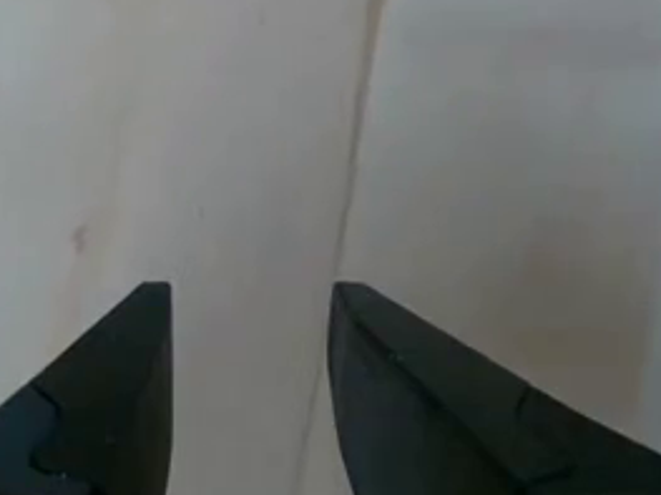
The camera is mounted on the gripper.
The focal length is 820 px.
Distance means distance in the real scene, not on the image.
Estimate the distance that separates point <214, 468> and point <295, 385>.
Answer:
2.0 centimeters
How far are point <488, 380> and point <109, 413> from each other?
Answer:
3.6 centimeters
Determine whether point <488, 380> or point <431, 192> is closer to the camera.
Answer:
Point <488, 380>
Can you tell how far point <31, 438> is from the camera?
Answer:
6.2 centimeters
